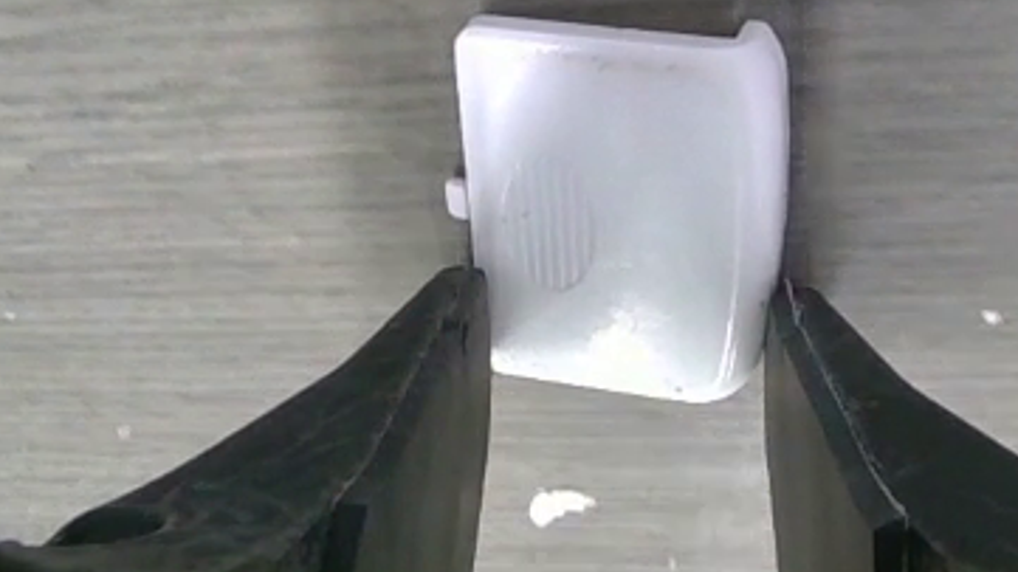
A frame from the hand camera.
Q: From where this photo was taken, how far away is the small white battery cover?
A: 13.7 cm
Q: Looking at the small white battery cover, how wide is it?
A: 4.0 cm
